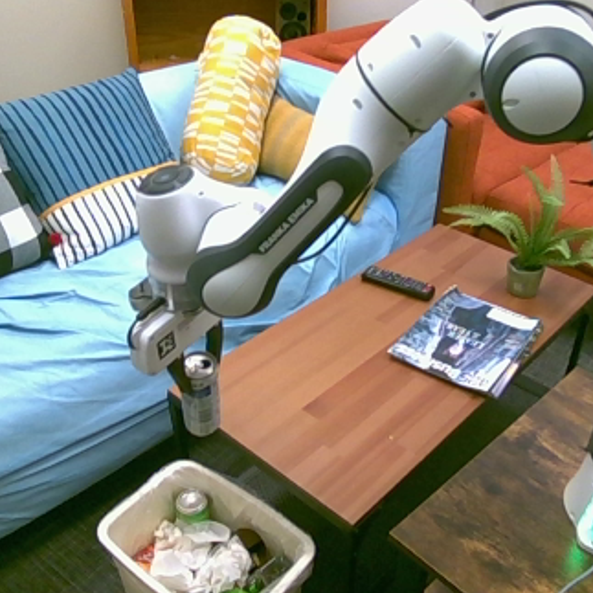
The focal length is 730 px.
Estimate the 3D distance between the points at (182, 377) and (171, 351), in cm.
7.1
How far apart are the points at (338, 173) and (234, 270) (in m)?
0.158
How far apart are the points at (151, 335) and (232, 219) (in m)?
0.192
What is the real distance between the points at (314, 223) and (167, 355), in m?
0.316
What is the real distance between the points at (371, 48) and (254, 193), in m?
0.242
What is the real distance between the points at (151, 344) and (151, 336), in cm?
1.1
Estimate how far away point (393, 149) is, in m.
0.771
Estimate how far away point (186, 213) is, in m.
0.862
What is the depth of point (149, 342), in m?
0.932
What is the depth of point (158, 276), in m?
0.919
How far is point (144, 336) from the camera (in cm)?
92.9
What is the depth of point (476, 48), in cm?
70.2
